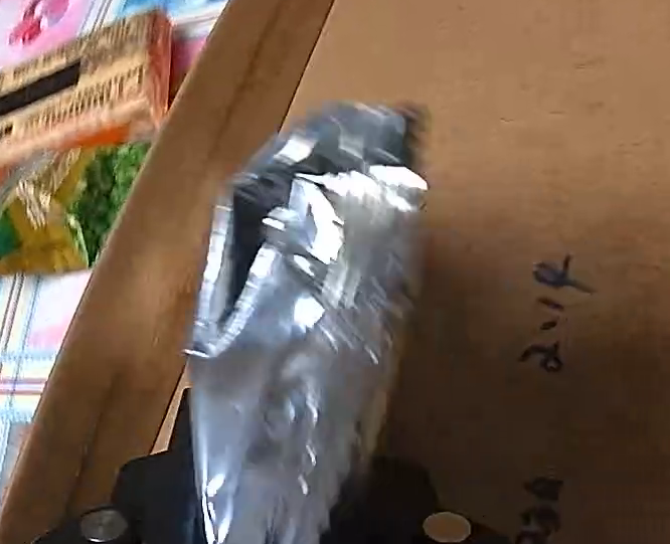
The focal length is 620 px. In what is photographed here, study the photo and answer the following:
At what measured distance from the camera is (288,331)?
77mm

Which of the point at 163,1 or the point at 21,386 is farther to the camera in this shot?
the point at 163,1

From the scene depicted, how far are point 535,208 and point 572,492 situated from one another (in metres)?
0.070

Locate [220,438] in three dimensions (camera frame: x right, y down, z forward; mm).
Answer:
(-15, 22, 79)

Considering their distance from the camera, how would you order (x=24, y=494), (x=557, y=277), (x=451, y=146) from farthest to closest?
1. (x=451, y=146)
2. (x=557, y=277)
3. (x=24, y=494)

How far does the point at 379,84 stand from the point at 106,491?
140 mm

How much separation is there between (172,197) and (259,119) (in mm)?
44

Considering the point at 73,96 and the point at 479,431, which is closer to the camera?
the point at 479,431

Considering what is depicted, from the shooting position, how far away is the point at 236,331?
8.0 centimetres

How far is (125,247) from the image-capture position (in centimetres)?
14.1

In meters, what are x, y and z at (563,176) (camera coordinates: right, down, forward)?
(0.060, -0.024, 0.152)

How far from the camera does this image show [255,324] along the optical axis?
79 millimetres

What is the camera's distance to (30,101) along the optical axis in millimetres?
207

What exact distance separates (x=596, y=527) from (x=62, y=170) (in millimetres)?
174

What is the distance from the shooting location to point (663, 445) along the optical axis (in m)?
0.116

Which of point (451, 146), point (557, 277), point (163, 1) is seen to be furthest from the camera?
point (163, 1)

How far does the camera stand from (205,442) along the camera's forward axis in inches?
3.12

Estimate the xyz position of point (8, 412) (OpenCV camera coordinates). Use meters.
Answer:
(-0.100, 0.045, 0.170)

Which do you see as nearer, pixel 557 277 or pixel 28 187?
pixel 557 277

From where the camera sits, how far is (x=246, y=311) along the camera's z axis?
80 millimetres

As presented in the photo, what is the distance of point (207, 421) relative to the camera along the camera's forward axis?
0.262ft

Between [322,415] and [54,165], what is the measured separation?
14.4 cm

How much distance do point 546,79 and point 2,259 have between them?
17.3 cm
